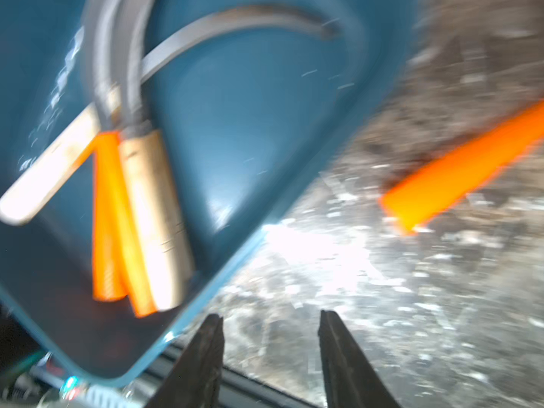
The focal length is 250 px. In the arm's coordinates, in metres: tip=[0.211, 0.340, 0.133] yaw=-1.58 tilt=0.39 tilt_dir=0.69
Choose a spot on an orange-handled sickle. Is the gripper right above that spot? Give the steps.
Orange-handled sickle: pixel (490, 144)
Where the gripper would land: (310, 220)
Gap right in the picture ~ 0.115 m
Gap up in the picture ~ 0.062 m
Picture right, in the arm's axes = (cos(yaw), sin(yaw)) = (cos(-1.58), sin(-1.58)) = (-0.009, -1.000)
Picture up, in the arm's axes = (-sin(yaw), cos(yaw)) = (1.000, -0.009)
Move = gap right * picture right + gap up * picture up = 0.115 * (-0.009, -1.000) + 0.062 * (1.000, -0.009) = (0.061, -0.116) m
Target = tip + move = (0.211, 0.340) + (0.061, -0.116) = (0.272, 0.224) m
Length of the move = sqrt(0.061**2 + (-0.116)**2) = 0.131 m
Lined up (within 0.02 m)? 0.131 >= 0.02, so no
